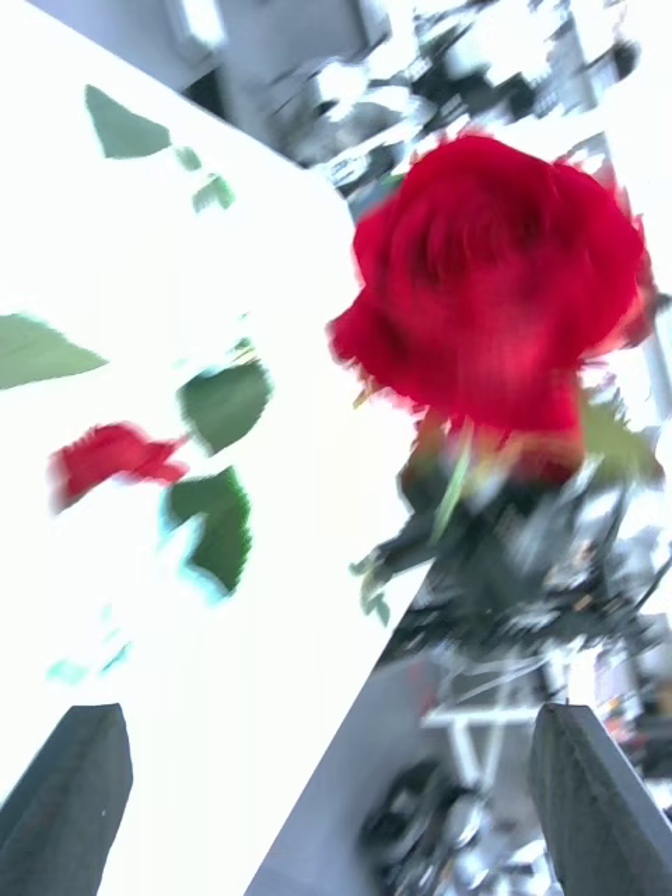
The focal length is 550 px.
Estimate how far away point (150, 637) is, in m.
0.405
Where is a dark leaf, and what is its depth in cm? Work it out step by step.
Pixel: (203, 399)
Edge pixels: (214, 374), (247, 433)
Size in the image = sqrt((247 - 214)^2 + (433 - 374)^2) = 68 px
Actual size ≈ 7.1 cm
Distance = focal length * actual size / size in the image = 550 * 7.1 / 68 = 57.4 cm
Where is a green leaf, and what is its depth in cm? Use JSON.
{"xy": [24, 350], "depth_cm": 36.8}
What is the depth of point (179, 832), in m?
0.386
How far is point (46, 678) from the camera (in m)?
0.327
